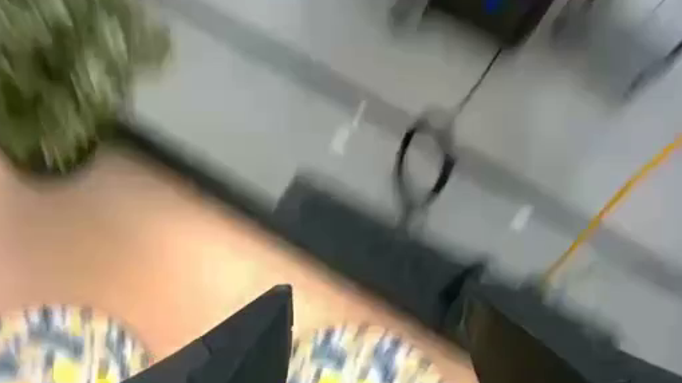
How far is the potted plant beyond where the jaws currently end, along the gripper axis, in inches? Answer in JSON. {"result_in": 5.1}
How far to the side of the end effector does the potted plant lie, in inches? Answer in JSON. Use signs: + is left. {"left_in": 6.2}
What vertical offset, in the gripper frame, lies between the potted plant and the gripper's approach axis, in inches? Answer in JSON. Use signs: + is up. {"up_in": 2.4}
